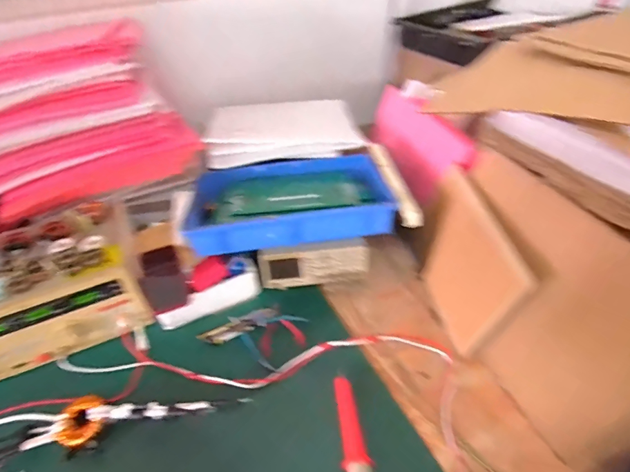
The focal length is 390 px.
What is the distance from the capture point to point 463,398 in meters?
0.67

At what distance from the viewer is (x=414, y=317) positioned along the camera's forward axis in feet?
2.62

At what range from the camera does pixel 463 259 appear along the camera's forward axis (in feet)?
2.44

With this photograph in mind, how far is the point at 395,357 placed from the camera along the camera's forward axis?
73.9cm

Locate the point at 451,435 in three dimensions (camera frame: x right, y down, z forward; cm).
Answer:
(21.5, 31.4, 61.9)

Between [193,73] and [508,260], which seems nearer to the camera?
[508,260]

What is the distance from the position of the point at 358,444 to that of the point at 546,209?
1.504ft

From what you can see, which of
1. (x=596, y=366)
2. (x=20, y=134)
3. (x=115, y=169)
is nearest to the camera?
(x=596, y=366)

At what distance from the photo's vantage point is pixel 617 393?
22.11 inches

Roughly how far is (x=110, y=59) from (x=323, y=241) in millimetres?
517

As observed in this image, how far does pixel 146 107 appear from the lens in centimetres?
80.9

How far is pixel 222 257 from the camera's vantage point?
0.82m

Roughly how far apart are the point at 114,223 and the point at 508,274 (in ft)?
2.43

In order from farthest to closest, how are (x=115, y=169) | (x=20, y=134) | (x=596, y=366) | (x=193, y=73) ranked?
1. (x=193, y=73)
2. (x=115, y=169)
3. (x=20, y=134)
4. (x=596, y=366)

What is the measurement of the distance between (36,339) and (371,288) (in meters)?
0.63

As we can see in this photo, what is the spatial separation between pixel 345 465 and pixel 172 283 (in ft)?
1.59

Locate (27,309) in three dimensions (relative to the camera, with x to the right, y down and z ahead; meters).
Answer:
(-0.490, 0.126, 0.672)

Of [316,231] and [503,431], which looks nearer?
[503,431]

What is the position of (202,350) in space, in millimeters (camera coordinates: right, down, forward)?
(-227, 231, 790)

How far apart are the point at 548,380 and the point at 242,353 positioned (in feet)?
1.75

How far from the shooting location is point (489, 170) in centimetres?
69.7

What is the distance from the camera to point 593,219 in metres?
0.55

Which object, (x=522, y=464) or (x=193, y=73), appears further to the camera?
(x=193, y=73)
